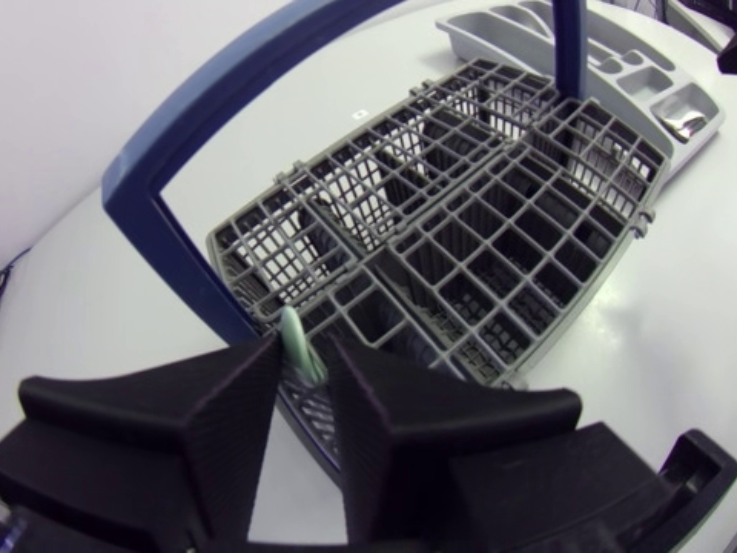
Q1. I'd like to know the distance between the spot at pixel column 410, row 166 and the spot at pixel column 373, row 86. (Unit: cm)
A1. In the real scene, the spot at pixel column 410, row 166 and the spot at pixel column 373, row 86 are separated by 32.1cm, point to point.

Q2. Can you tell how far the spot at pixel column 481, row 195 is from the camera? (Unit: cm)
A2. From the viewpoint of this photo, the spot at pixel column 481, row 195 is 14.4cm away.

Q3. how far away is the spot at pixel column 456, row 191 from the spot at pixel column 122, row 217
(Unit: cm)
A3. The vector from the spot at pixel column 122, row 217 to the spot at pixel column 456, row 191 has a length of 12.9cm.

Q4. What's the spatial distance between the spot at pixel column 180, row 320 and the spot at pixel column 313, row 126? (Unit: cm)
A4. A straight line from the spot at pixel column 180, row 320 to the spot at pixel column 313, row 126 would be 27.8cm long.

